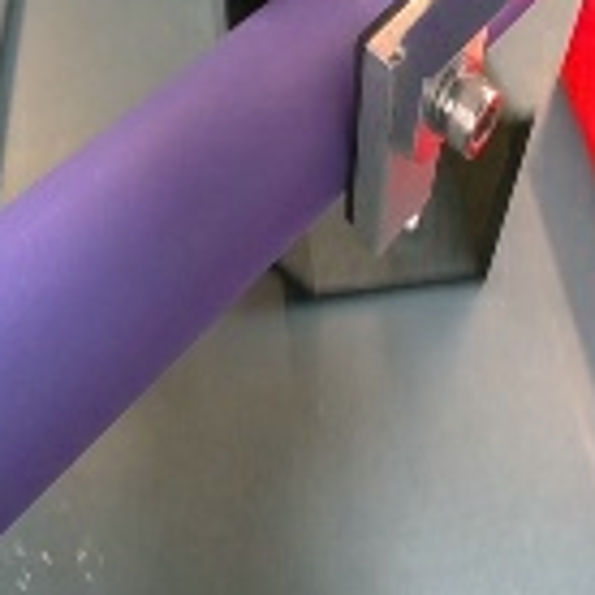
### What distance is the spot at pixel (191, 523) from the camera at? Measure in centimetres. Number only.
24.6

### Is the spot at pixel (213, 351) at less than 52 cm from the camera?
yes

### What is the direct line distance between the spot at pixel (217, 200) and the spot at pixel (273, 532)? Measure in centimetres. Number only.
15.6

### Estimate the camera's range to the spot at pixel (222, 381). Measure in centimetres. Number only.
27.2

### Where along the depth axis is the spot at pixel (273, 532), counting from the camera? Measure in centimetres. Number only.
24.6

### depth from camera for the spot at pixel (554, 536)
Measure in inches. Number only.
9.7

